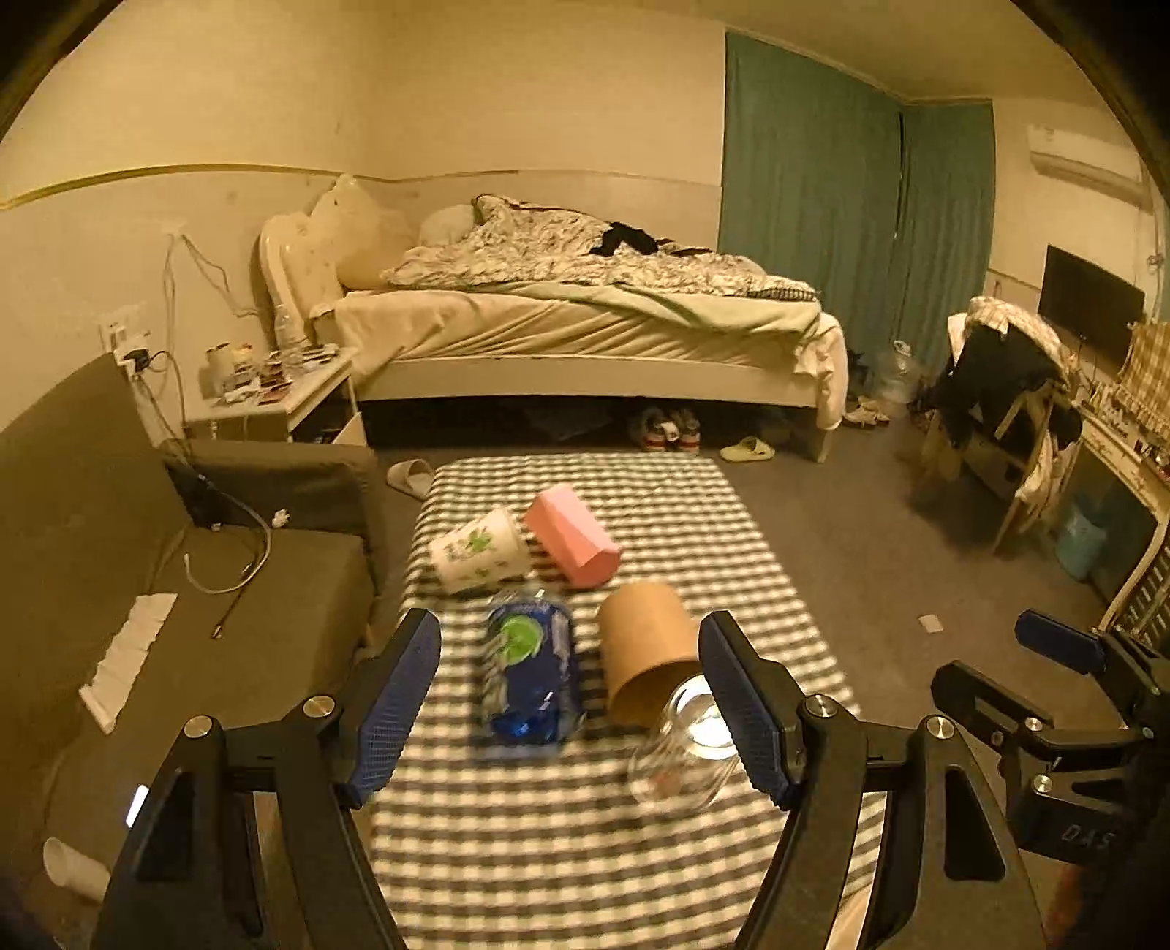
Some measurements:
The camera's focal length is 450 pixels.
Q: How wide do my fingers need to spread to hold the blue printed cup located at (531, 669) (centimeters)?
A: 6.6cm
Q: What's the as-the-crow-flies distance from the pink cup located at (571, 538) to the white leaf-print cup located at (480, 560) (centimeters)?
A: 8.5cm
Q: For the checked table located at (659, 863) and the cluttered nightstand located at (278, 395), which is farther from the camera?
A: the cluttered nightstand
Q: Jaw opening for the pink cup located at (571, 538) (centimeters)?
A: 5.7cm
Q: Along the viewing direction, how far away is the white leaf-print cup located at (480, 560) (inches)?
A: 15.1in
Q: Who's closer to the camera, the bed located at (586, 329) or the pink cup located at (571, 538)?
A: the pink cup
